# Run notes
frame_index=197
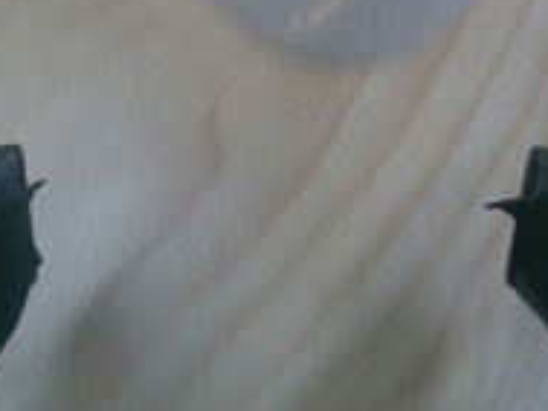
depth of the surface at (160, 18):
142 millimeters.
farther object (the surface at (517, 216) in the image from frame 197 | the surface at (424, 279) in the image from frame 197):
The surface at (424, 279) in the image from frame 197.
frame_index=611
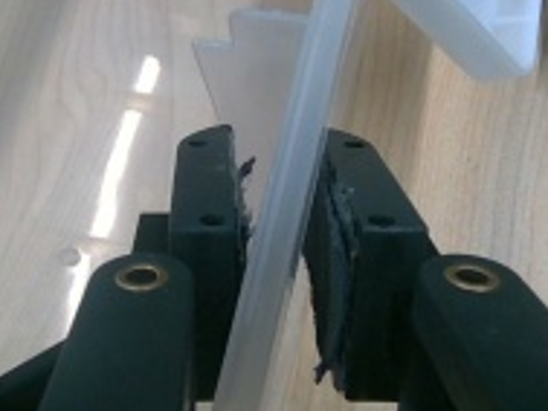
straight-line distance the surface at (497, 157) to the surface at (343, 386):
119 millimeters.
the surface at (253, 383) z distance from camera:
85 millimeters.
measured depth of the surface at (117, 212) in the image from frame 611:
188 millimeters.
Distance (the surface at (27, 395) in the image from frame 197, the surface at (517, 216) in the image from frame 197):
87 millimeters.
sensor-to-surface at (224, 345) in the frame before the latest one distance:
114 millimeters.
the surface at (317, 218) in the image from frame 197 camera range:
126 millimeters.
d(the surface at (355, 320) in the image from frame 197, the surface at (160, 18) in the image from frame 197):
80 millimeters.
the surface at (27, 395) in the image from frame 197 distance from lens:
108 millimeters.
